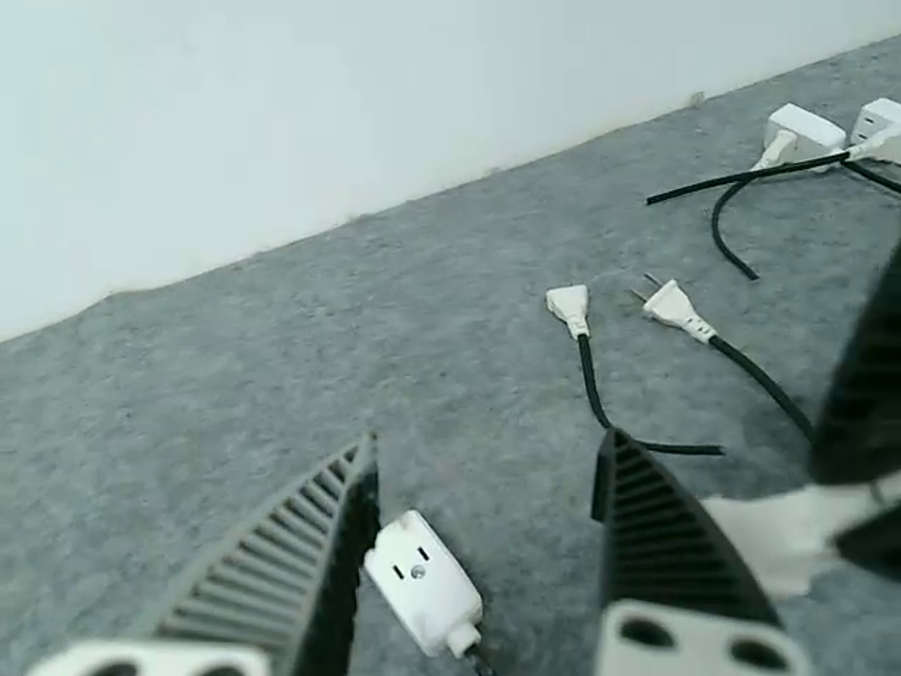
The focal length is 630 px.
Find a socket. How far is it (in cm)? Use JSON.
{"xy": [424, 580], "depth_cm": 24.3}
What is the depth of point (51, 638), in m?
0.27
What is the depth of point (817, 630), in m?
0.22
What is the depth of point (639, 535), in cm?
9.2
